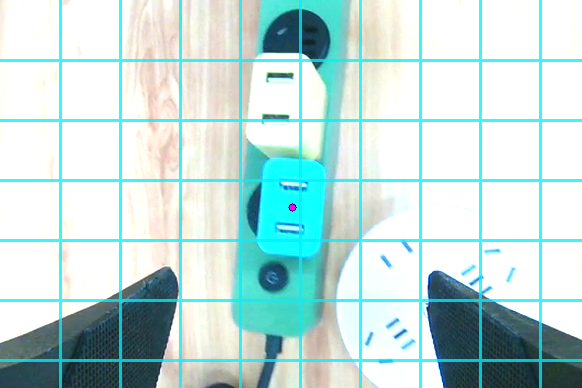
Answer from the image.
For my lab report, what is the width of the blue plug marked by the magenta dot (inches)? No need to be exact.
1 inch.
